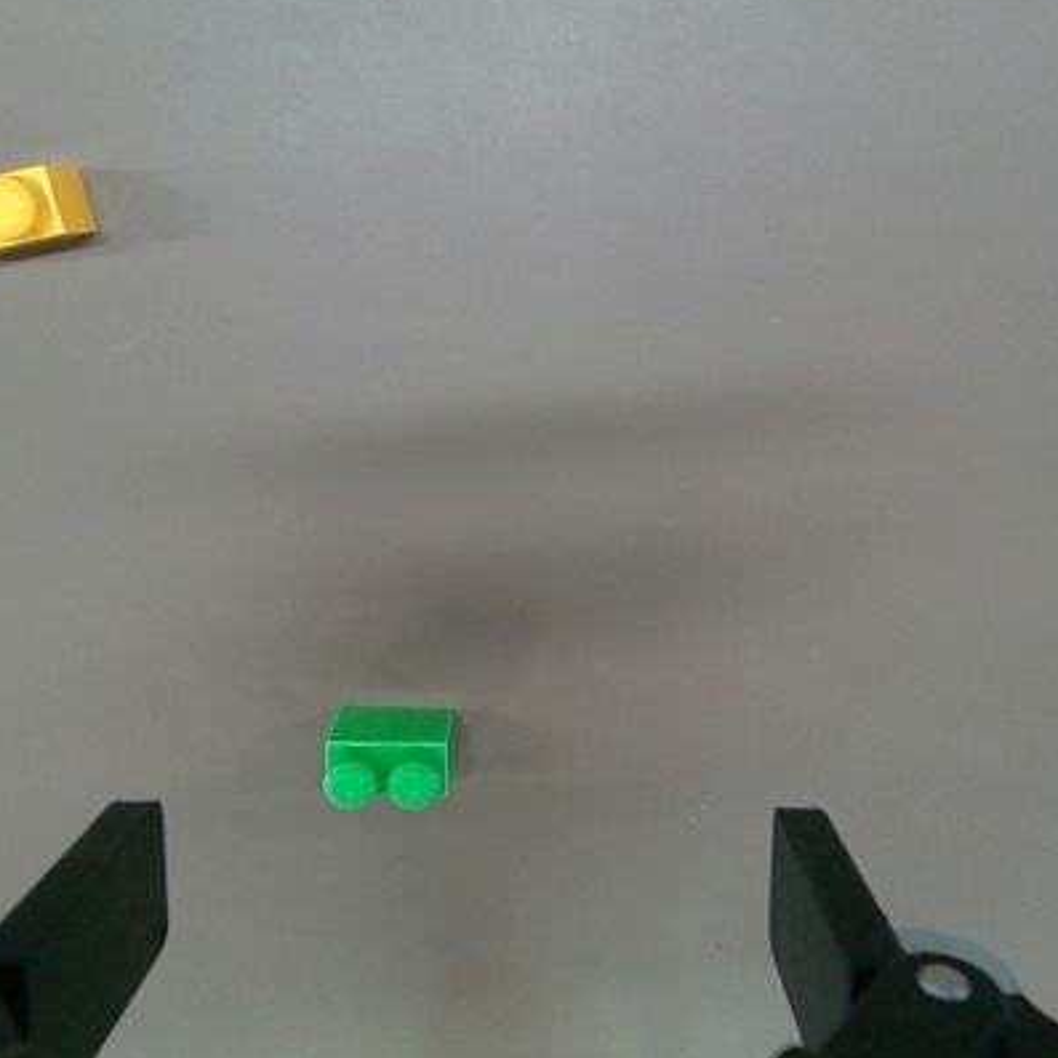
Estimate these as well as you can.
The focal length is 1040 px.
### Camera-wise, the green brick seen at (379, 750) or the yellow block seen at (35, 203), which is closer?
the yellow block

